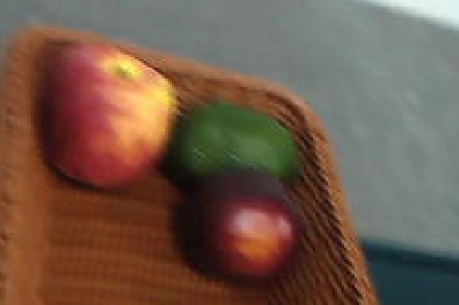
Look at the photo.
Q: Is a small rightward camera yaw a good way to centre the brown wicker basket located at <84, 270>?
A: no
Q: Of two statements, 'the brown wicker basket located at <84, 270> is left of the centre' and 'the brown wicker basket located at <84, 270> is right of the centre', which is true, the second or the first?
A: the first
